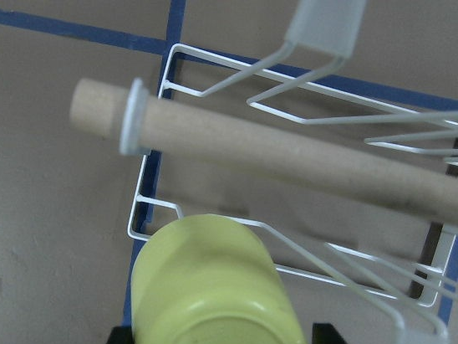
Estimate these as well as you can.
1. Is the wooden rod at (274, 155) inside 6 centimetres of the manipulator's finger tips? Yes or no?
No.
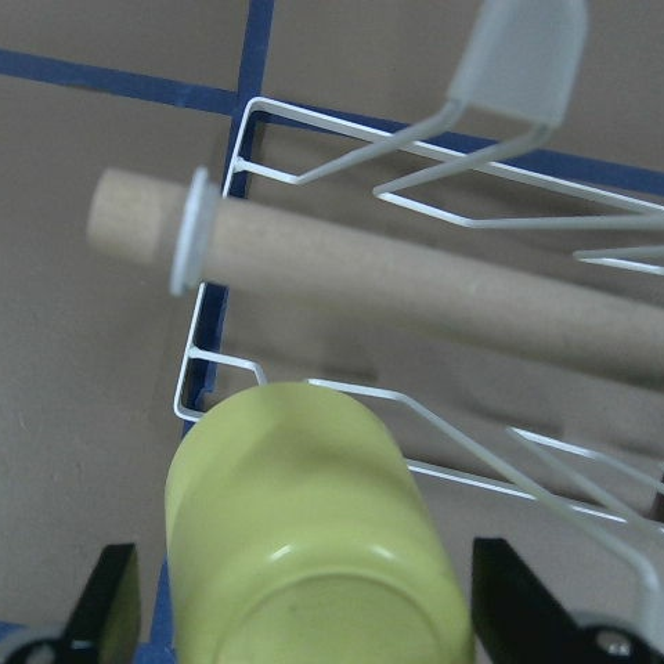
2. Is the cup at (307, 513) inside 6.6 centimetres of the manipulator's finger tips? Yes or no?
Yes.
